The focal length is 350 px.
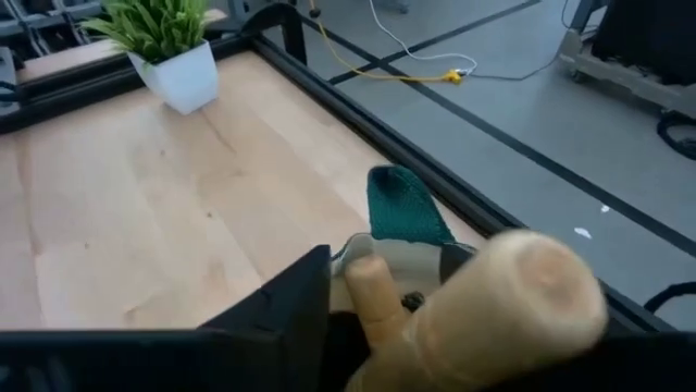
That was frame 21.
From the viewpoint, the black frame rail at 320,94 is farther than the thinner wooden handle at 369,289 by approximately 12 inches.
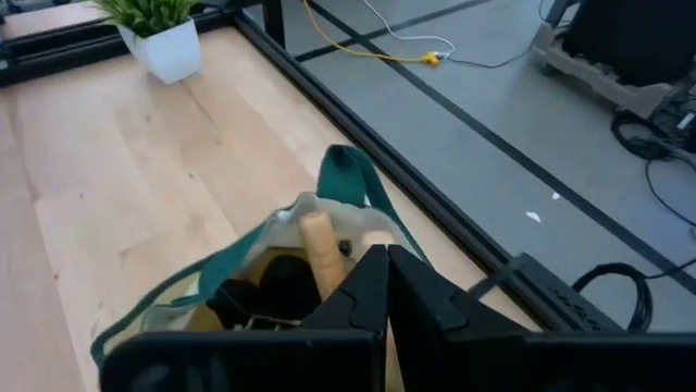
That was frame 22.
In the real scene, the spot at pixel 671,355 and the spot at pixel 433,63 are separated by 84 inches, point to point.
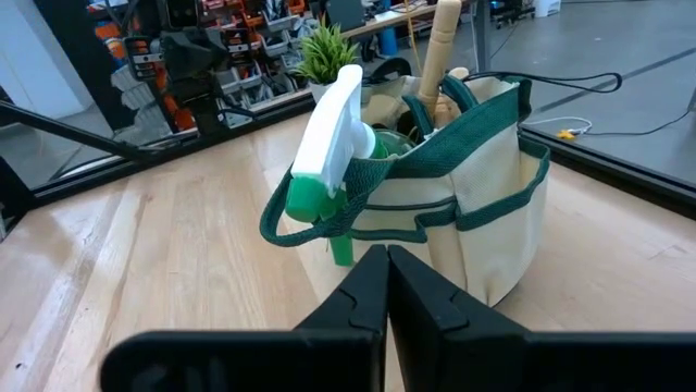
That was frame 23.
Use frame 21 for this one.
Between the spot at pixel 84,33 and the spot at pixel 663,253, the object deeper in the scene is the spot at pixel 84,33.
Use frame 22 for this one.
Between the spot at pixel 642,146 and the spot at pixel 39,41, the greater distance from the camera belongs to the spot at pixel 642,146.
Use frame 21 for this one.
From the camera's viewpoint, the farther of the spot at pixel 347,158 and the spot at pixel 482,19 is the spot at pixel 482,19.
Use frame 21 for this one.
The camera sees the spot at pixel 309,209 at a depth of 12 inches.
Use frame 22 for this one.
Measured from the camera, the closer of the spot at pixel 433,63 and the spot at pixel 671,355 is the spot at pixel 671,355.
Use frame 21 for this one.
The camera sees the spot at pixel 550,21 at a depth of 98 inches.
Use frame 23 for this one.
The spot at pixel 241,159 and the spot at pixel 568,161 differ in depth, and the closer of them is the spot at pixel 568,161.
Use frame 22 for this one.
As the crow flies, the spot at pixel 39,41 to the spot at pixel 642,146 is 85 inches.
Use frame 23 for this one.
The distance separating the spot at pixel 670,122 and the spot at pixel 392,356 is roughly 91 inches.
